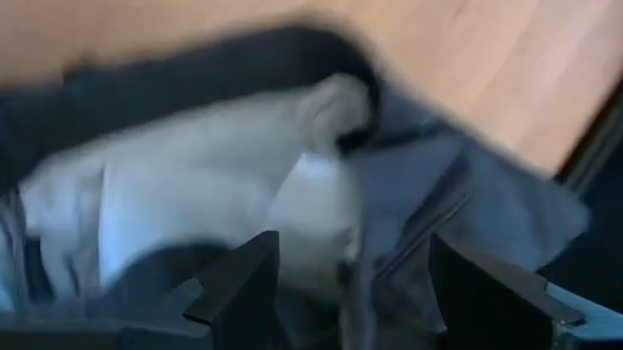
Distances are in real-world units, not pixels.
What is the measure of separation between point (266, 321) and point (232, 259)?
20 mm

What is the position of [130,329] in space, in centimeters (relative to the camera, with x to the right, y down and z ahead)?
(-1.8, 1.6, 3.8)

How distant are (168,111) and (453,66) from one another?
217mm

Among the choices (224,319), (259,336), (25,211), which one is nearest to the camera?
(224,319)

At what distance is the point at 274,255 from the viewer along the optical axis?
100 millimetres

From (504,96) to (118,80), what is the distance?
0.290 meters

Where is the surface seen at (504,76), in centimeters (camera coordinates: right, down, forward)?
(15.8, -8.1, 31.6)

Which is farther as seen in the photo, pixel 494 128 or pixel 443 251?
pixel 494 128

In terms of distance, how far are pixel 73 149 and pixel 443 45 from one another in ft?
0.879

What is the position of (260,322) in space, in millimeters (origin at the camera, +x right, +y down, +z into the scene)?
(-12, 34, 87)

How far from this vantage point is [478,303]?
76mm

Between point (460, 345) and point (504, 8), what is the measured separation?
11.83 inches

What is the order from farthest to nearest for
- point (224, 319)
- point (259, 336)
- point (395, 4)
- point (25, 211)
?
1. point (395, 4)
2. point (25, 211)
3. point (259, 336)
4. point (224, 319)

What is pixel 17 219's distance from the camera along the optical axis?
0.212m

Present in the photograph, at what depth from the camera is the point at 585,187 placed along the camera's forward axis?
330mm

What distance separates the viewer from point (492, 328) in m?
0.072

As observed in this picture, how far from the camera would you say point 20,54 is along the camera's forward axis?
24.2 cm

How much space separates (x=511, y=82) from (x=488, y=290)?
0.296m

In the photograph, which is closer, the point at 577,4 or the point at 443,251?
the point at 443,251

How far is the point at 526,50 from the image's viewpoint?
31.5 centimetres

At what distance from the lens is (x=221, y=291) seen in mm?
69

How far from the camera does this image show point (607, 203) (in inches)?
12.97
